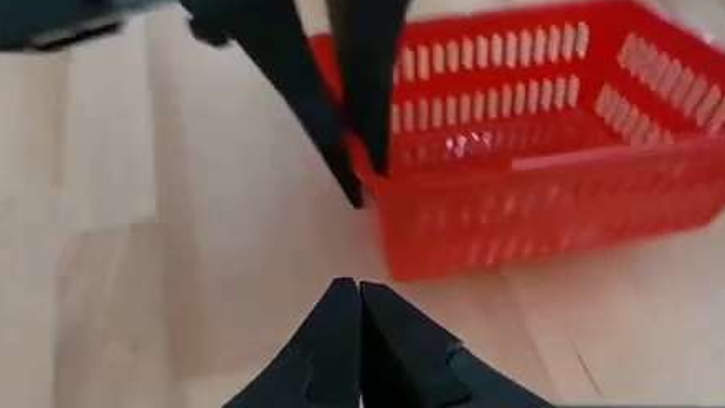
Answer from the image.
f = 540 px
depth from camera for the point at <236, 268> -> roughly 219 millimetres
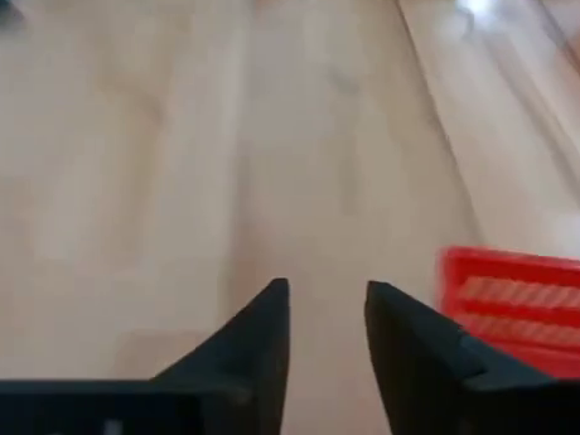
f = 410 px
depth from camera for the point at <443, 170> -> roughly 254 millimetres
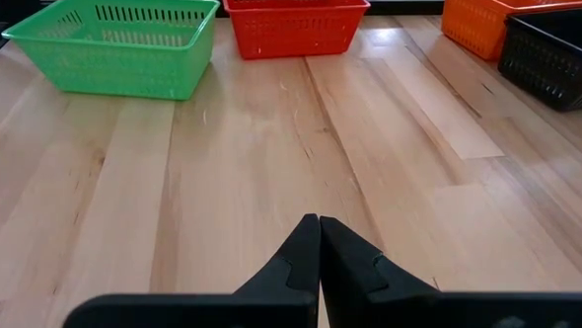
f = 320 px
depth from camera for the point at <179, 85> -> roughly 277 millimetres
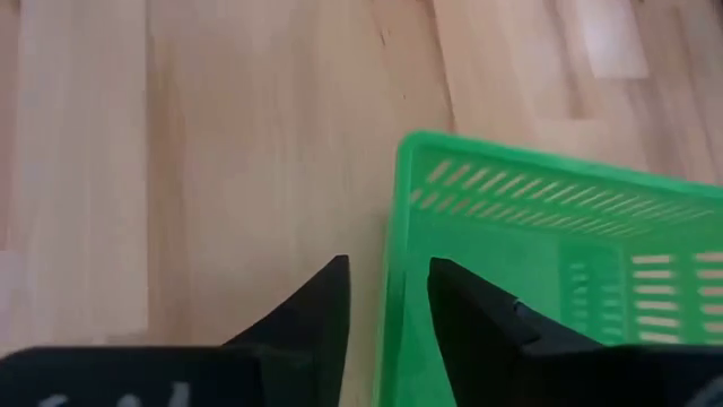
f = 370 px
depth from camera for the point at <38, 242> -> roughly 130 millimetres
